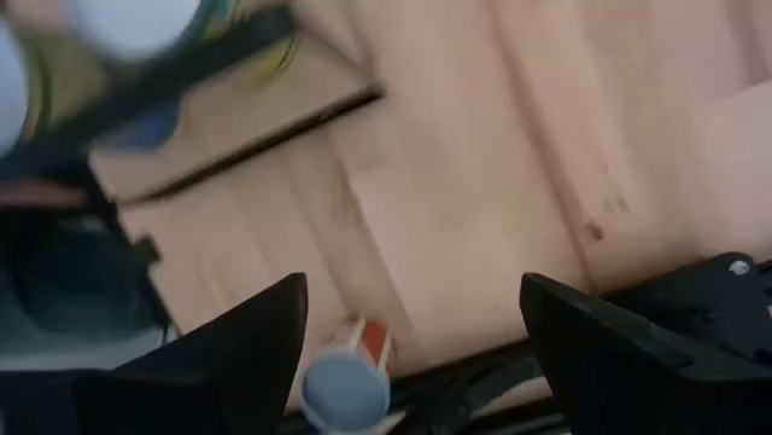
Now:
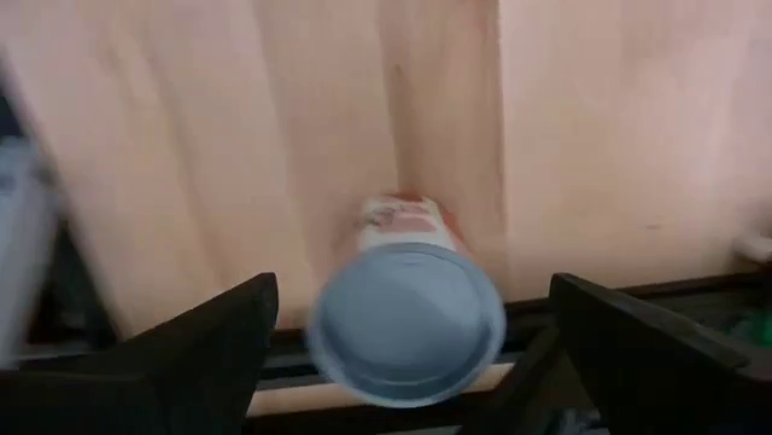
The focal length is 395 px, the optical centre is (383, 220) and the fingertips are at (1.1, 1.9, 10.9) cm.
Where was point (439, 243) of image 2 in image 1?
[350, 354]
